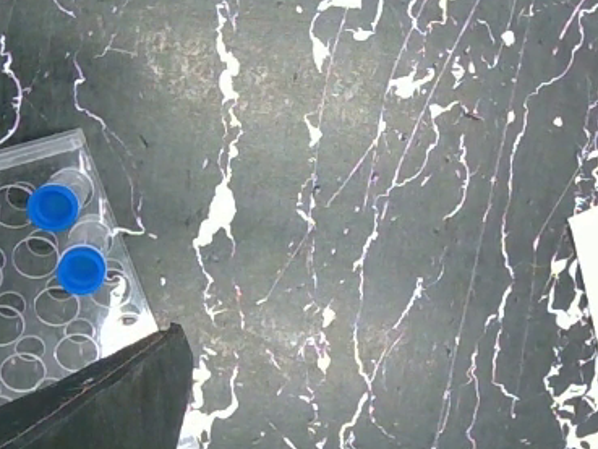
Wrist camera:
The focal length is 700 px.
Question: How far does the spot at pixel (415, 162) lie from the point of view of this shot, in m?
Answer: approximately 0.319 meters

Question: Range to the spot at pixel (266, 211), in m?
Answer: approximately 0.307 meters

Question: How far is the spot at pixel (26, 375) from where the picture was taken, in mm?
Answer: approximately 292 millimeters

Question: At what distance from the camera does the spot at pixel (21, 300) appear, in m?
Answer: approximately 0.287 meters

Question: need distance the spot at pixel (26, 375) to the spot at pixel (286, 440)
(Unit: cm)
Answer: approximately 11.5 centimeters

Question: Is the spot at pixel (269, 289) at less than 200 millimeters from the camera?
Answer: no

